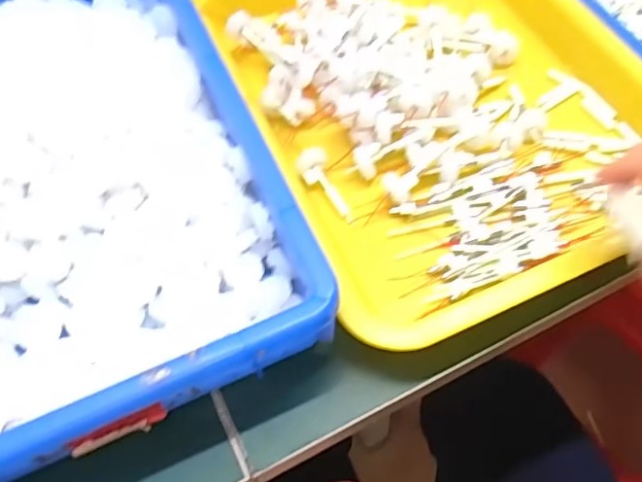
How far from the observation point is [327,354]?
310mm

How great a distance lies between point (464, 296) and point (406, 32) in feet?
0.69

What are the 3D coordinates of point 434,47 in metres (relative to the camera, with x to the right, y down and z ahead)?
(0.083, -0.136, 0.400)

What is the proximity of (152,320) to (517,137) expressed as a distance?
0.25 metres

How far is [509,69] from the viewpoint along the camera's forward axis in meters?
0.41

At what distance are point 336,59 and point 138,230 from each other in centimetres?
17.3

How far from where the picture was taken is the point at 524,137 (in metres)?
0.36

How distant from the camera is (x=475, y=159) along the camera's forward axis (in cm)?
35.7

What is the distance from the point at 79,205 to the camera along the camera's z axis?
334 mm

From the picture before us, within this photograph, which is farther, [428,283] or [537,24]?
[537,24]

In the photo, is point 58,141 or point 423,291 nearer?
point 423,291

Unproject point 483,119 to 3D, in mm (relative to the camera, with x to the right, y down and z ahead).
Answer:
(110, -81, 370)

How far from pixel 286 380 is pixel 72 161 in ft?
0.58

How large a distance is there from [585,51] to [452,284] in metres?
0.21

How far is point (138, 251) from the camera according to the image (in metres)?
0.32

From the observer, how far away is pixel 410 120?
35.8 cm

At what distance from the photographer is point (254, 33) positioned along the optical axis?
421mm

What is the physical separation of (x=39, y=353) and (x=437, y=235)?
0.744 feet

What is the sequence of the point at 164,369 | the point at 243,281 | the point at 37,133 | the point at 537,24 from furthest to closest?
the point at 537,24 > the point at 37,133 > the point at 243,281 > the point at 164,369

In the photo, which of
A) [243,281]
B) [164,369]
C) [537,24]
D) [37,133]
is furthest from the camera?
[537,24]

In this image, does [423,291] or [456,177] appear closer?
[423,291]

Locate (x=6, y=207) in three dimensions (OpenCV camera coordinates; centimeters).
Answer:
(-17.3, -1.7, 33.3)

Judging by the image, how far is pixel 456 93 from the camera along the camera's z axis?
0.37 metres
